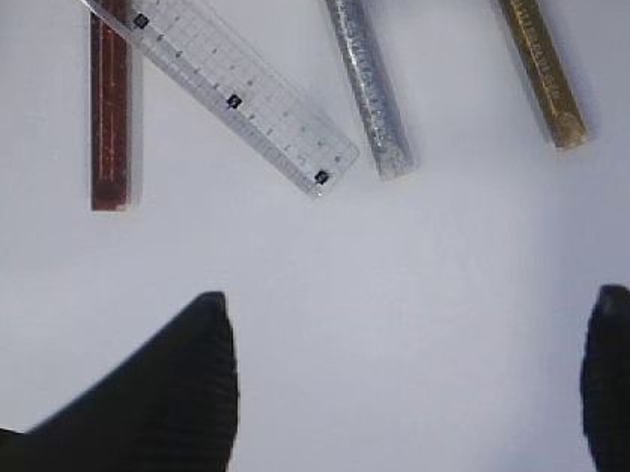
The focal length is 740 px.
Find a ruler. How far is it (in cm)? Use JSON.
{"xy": [170, 24], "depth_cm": 31.7}
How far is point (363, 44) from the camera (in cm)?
30.8
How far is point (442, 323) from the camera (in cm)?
33.3
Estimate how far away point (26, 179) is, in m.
0.335
